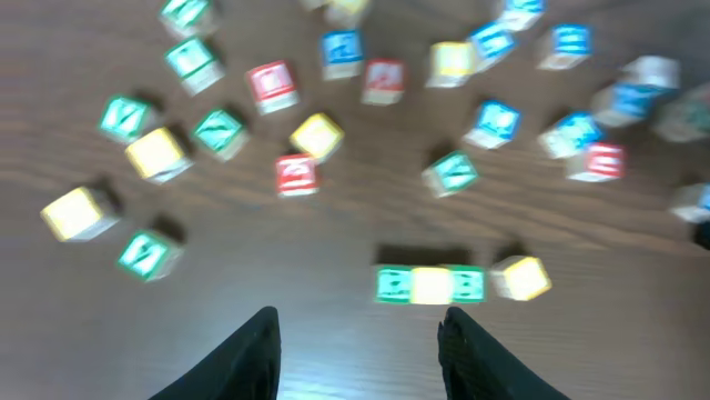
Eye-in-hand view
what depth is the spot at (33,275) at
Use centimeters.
Around 29.5cm
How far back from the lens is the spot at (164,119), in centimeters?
Around 32.3cm
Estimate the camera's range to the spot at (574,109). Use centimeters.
Around 37.4cm
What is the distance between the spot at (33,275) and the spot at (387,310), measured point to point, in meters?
Around 0.299m
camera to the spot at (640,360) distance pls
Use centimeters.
Around 35.0cm
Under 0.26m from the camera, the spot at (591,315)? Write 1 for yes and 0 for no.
0
